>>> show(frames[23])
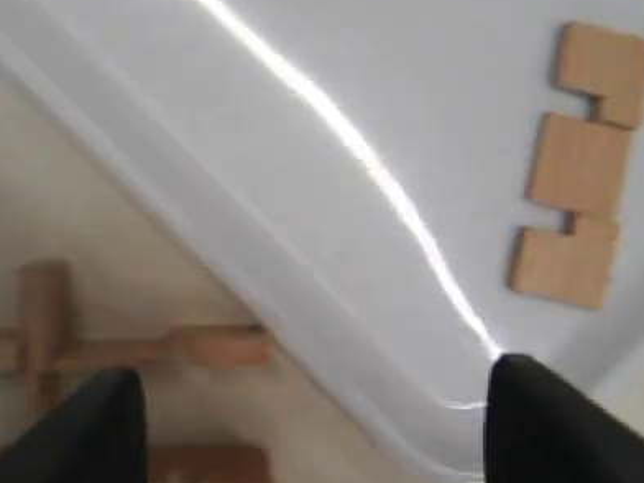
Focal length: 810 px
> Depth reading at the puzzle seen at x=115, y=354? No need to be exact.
8 inches.
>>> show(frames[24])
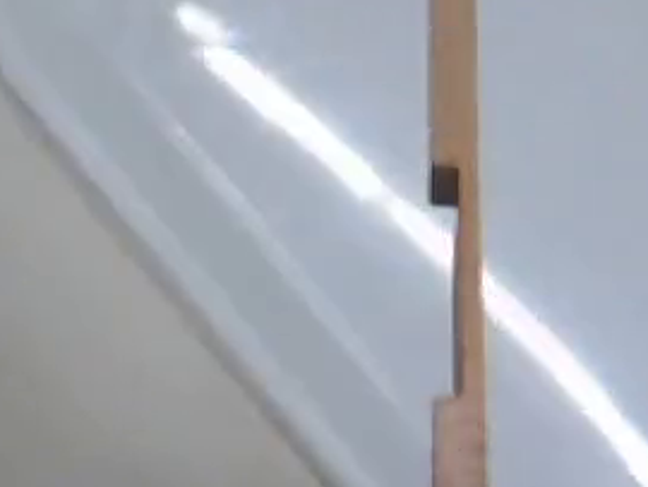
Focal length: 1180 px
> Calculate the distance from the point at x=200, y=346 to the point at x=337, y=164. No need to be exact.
2 inches.
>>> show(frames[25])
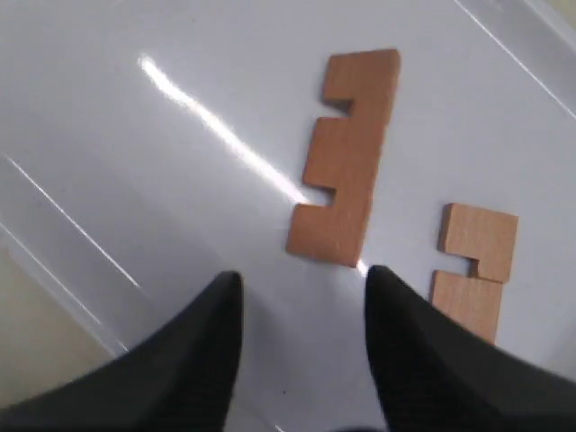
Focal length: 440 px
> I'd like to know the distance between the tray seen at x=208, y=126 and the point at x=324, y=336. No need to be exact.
3 inches.
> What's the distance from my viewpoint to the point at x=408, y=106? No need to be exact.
7 inches.
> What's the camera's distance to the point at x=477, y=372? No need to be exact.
3 inches.
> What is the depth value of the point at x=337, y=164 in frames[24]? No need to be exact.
10 inches.
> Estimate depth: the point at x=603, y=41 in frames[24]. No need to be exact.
10 inches.
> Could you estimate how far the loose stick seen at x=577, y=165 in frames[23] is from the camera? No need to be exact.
9 inches.
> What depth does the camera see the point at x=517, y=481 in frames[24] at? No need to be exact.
9 inches.
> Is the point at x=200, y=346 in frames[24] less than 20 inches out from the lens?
Yep.
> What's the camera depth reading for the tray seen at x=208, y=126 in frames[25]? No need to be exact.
6 inches.
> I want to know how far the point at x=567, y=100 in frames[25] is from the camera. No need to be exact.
7 inches.
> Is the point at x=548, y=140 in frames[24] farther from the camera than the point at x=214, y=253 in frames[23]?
Yep.
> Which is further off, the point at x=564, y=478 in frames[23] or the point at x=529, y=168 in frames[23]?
The point at x=529, y=168 in frames[23].
